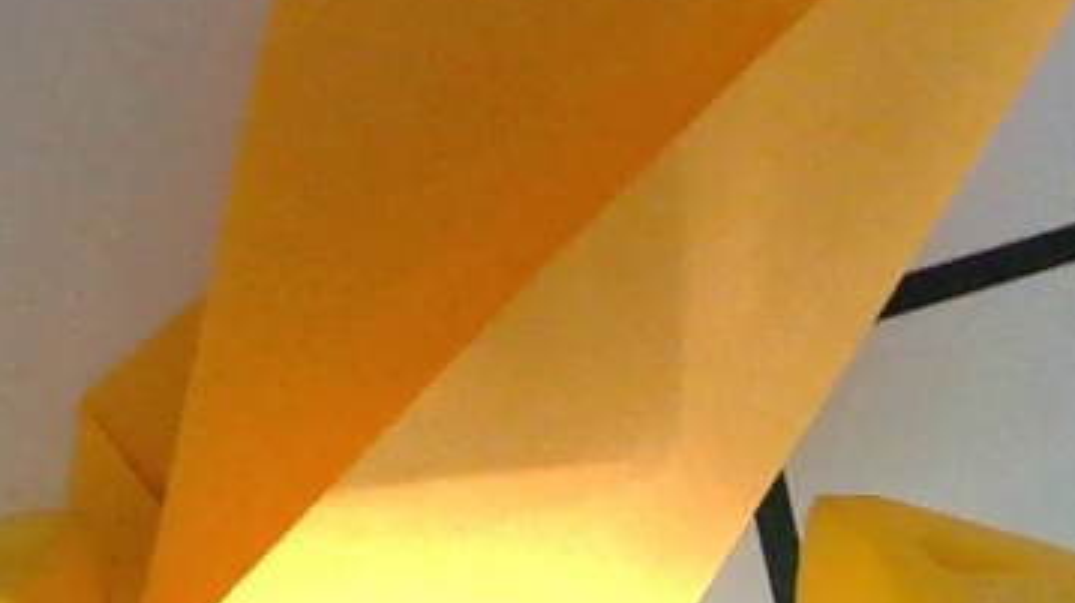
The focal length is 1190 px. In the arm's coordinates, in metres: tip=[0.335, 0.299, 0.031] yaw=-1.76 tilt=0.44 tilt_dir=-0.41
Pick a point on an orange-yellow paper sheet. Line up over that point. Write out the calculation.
Orange-yellow paper sheet: at (608, 145)
Going straight down, the gripper lands at: (448, 573)
Error right in the picture ≈ 0.015 m
Error up in the picture ≈ 0.032 m
Picture right, in the arm's axes = (cos(yaw), sin(yaw)) = (cos(-1.76), sin(-1.76)) = (-0.188, -0.982)
Picture up, in the arm's axes = (-sin(yaw), cos(yaw)) = (0.982, -0.188)
Move = error right × picture right + error up × picture up = 0.015 × (-0.188, -0.982) + 0.032 × (0.982, -0.188) = (0.029, -0.021) m
Goal = tip + move = (0.335, 0.299) + (0.029, -0.021) = (0.364, 0.278) m
Length of the move = √(0.029² + (-0.021)²) = 0.036 m
Lined up before moving (within 0.02 m)? 0.036 ≥ 0.02, so no
